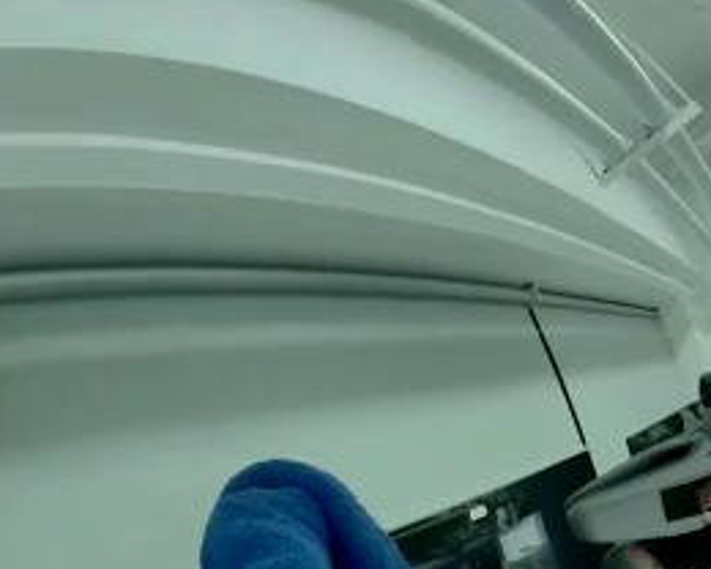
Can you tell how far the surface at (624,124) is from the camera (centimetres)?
152.9 centimetres, roughly.
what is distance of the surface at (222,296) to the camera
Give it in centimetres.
Around 85.3 centimetres.
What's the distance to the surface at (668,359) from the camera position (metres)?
It's roughly 2.452 metres from the lens.
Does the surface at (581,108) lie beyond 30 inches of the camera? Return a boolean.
True
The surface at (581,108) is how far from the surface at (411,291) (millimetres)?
739 millimetres
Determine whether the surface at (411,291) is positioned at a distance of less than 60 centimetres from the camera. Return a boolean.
False
